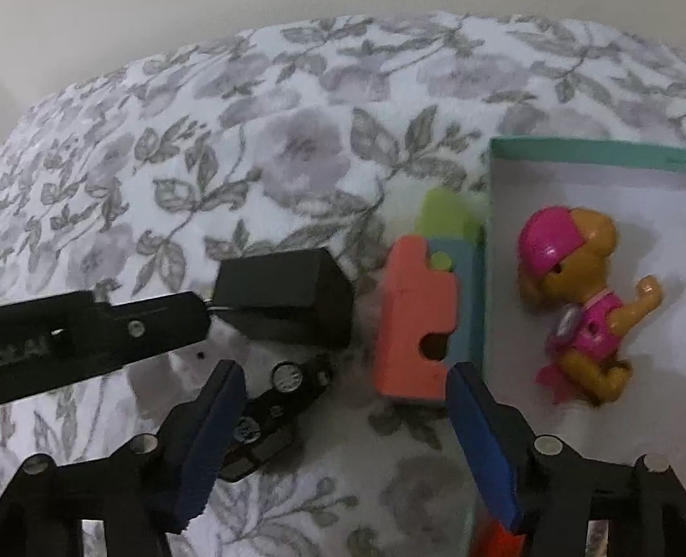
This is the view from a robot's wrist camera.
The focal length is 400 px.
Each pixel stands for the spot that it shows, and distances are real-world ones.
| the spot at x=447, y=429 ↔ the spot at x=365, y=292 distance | 0.074 meters |
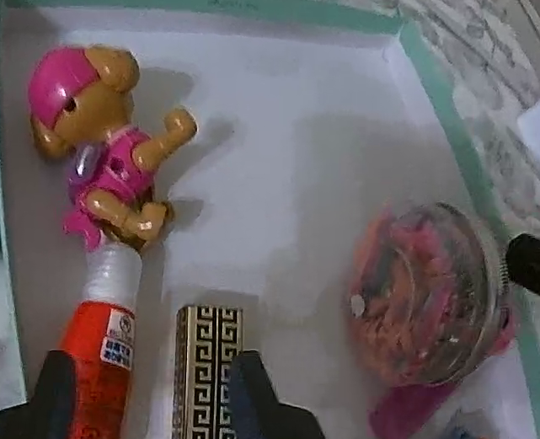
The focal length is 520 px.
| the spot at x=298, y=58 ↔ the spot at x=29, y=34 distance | 0.142 meters |
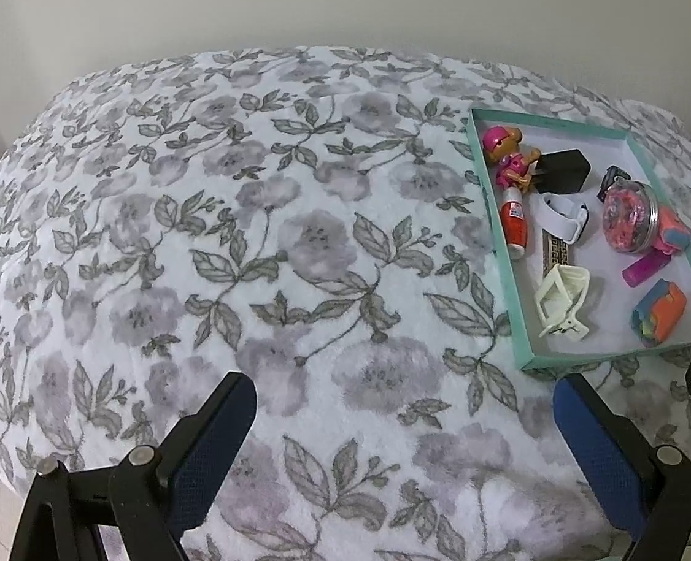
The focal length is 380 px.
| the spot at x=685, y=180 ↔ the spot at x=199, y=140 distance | 0.672 meters |
